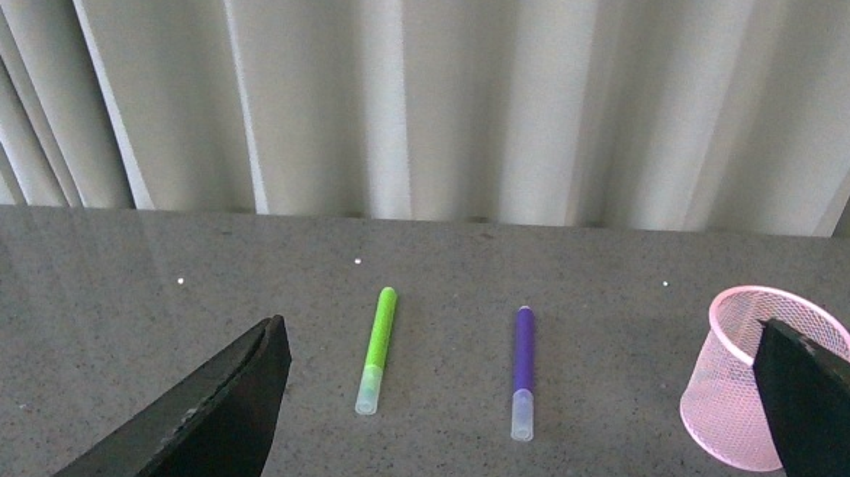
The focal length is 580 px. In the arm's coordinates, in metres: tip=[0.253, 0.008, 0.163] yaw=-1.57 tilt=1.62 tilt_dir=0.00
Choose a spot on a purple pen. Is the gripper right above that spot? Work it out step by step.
Purple pen: pixel (524, 403)
Where the gripper would land: below the picture
Gap right in the picture ≈ 0.046 m
Gap up in the picture ≈ 0.243 m
Picture right, in the arm's axes = (cos(yaw), sin(yaw)) = (cos(-1.57), sin(-1.57)) = (0.001, -1.000)
Picture up, in the arm's axes = (-sin(yaw), cos(yaw)) = (1.000, 0.001)
Move = gap right · picture right + gap up · picture up = 0.046 · (0.001, -1.000) + 0.243 · (1.000, 0.001) = (0.243, -0.046) m
Goal = tip + move = (0.253, 0.008) + (0.243, -0.046) = (0.496, -0.038) m
Distance to move = √(0.243² + (-0.046)²) = 0.247 m
Lined up (within 0.02 m)? 0.247 ≥ 0.02, so no
